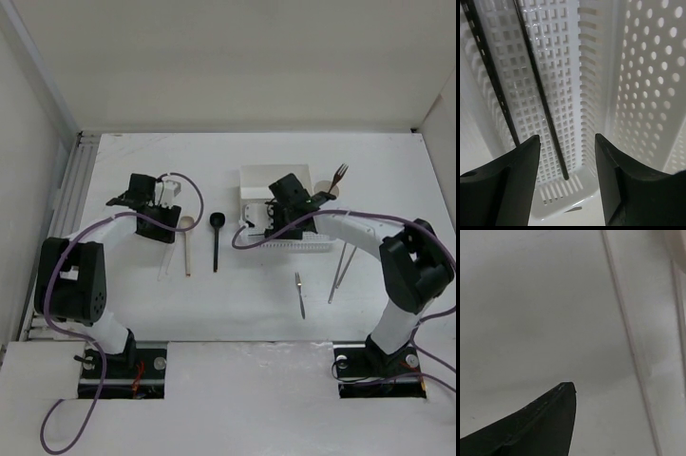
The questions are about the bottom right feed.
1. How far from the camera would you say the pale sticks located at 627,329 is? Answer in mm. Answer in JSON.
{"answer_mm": 162}
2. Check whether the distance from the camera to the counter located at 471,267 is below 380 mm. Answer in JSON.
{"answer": true}
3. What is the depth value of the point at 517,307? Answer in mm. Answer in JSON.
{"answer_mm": 164}
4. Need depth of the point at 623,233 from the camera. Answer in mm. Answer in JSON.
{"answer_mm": 147}
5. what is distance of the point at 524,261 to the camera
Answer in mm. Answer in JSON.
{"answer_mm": 156}
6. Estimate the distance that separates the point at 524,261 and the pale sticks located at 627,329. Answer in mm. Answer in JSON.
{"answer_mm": 53}
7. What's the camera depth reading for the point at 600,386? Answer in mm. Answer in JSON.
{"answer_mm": 174}
